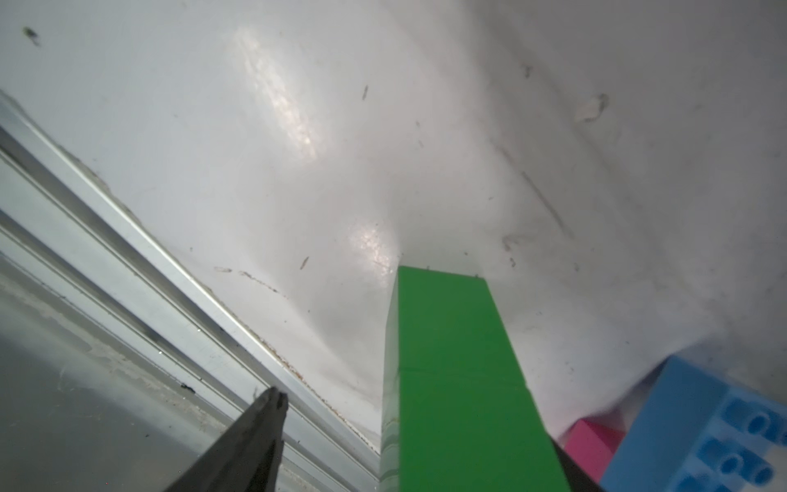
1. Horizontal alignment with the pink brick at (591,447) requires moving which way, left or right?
right
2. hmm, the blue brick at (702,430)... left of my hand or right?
right
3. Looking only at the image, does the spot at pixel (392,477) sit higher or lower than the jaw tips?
lower
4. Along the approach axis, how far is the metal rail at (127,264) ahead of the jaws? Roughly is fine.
3 centimeters
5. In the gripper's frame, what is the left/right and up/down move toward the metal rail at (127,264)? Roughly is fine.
10 centimeters left, 4 centimeters up
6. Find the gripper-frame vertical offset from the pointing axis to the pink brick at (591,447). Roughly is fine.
5 centimeters down
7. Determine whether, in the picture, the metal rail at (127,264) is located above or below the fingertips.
above
